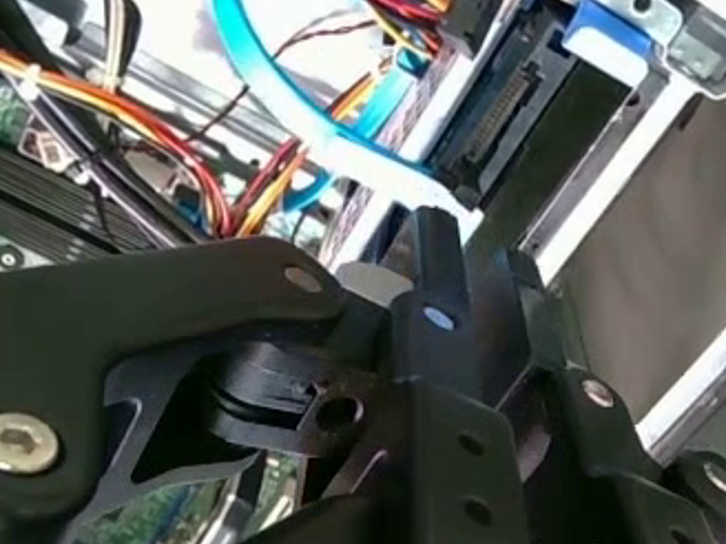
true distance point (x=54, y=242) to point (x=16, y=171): 31 millimeters.
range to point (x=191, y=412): 108 millimeters.
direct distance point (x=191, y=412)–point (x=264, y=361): 11 millimeters.
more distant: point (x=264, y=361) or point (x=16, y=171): Point (x=16, y=171).
